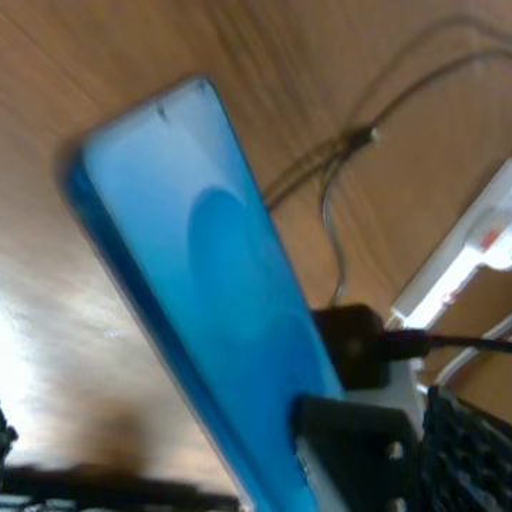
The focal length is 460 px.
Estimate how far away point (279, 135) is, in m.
0.304
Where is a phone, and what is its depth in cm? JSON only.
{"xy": [158, 184], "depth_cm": 10.6}
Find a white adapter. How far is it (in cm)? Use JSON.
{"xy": [488, 239], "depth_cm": 45.7}
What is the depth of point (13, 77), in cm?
20.8
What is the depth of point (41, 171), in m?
0.238
